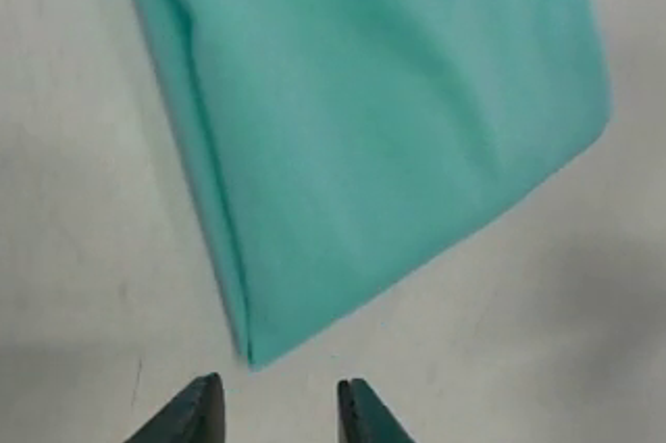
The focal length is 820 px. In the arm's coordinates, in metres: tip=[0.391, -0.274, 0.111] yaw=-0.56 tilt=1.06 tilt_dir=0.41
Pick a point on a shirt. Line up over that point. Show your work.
Shirt: at (356, 40)
Where the gripper would land: (41, 339)
Gap right in the picture: about 0.099 m
Gap up in the picture: about 0.090 m
Picture right, in the arm's axes = (cos(yaw), sin(yaw)) = (cos(-0.56), sin(-0.56)) = (0.847, -0.531)
Picture up, in the arm's axes = (-sin(yaw), cos(yaw)) = (0.531, 0.847)
Move = gap right * picture right + gap up * picture up = 0.099 * (0.847, -0.531) + 0.090 * (0.531, 0.847) = (0.132, 0.024) m
New position = tip + move = (0.391, -0.274) + (0.132, 0.024) = (0.523, -0.250) m
Distance to move = sqrt(0.132^2 + 0.024^2) = 0.134 m
Lined up to begin with (within 0.02 m)? 0.134 >= 0.02, so no
